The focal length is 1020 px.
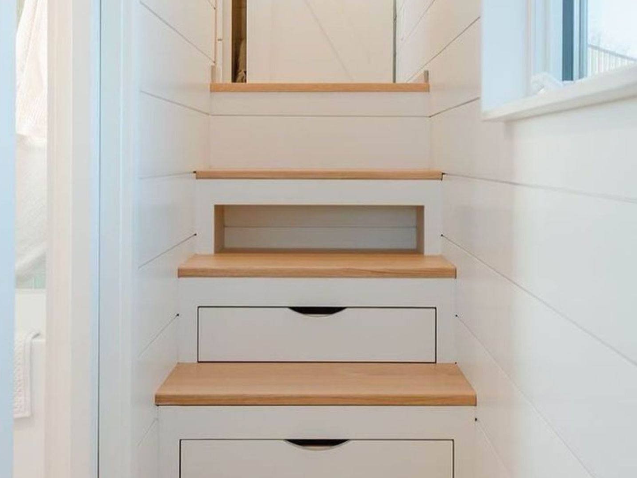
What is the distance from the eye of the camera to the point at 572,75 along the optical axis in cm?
187

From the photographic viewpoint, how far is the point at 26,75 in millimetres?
1776

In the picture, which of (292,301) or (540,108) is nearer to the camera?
(540,108)

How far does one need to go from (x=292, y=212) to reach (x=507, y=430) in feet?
5.41

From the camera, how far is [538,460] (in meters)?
1.67

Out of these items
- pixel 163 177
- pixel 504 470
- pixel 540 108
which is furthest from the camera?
pixel 163 177

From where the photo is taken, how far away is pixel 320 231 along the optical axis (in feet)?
11.4

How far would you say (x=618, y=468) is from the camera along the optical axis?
122 centimetres

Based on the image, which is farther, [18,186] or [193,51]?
[193,51]

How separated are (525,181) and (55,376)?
93cm

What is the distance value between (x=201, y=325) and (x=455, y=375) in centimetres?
67

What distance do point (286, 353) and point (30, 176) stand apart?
41.5 inches

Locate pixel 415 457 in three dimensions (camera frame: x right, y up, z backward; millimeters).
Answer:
(226, -509, -2366)

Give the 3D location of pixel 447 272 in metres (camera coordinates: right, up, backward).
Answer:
(0.33, -0.09, -2.64)

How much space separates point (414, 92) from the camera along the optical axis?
324cm

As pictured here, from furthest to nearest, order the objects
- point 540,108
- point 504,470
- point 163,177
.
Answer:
point 163,177 > point 504,470 > point 540,108

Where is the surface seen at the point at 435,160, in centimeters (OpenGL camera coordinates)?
(36, 24, -310)

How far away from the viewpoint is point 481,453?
7.36 ft

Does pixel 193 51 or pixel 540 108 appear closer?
pixel 540 108

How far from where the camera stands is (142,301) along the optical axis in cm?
217

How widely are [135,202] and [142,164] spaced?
0.12m

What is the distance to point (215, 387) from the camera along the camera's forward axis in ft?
7.85

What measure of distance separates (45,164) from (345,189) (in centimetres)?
129
